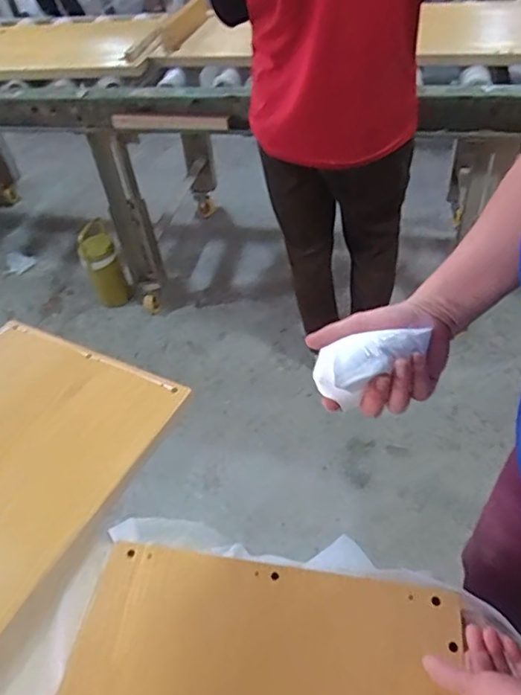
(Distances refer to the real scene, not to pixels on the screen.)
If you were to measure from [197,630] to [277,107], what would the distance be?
3.083 ft

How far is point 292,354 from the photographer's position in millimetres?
1672

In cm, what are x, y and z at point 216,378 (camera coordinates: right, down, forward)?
(-13.8, 9.6, 167.7)

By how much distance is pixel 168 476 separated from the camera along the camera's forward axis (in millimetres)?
1435

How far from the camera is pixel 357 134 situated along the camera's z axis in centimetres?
103.7

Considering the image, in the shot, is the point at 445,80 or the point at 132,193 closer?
the point at 445,80

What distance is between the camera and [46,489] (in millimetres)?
728

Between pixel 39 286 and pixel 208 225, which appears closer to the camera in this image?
pixel 39 286

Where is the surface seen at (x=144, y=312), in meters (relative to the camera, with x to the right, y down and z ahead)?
(-0.411, -0.123, 1.913)

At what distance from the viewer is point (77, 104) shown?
141.4cm

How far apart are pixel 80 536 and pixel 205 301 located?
51.19 inches

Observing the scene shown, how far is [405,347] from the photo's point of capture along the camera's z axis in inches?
18.70

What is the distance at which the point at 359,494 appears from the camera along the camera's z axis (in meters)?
1.334

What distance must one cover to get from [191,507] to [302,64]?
102.9 centimetres

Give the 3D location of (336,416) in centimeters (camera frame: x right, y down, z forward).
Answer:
(21.0, 18.9, 148.2)

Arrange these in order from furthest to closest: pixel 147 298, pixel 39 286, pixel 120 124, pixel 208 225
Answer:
pixel 208 225 > pixel 39 286 > pixel 147 298 > pixel 120 124

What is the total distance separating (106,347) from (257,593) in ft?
4.310

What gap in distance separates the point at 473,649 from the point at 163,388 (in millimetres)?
515

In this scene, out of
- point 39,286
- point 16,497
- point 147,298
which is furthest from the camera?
point 39,286

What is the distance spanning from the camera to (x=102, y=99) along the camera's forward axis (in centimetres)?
139.8

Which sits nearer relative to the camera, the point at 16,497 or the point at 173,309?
the point at 16,497

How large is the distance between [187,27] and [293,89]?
2.340 feet

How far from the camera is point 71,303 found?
1.936 metres
